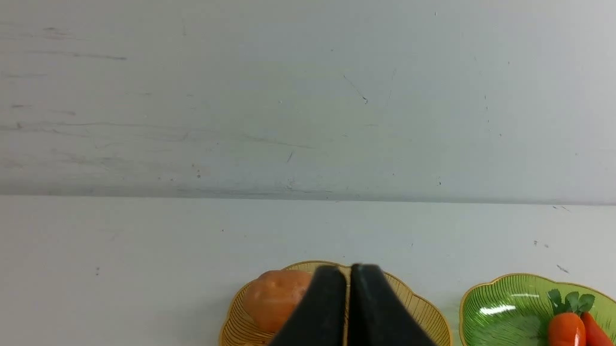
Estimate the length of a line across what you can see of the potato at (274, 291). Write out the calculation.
Real size ≈ 6.8 cm
Opposite edges: (254, 322), (290, 270)
Size in the image = √((290 - 254)² + (322 - 270)²) = 63 px
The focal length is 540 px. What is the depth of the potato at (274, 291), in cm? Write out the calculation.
Depth = focal length · real size / size in the image = 540 · 6.8 / 63 = 58.3 cm
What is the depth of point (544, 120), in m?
0.913
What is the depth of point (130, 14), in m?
0.733
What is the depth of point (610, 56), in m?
0.876
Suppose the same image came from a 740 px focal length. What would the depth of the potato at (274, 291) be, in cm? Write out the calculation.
Depth = focal length · real size / size in the image = 740 · 6.8 / 63 = 79.9 cm
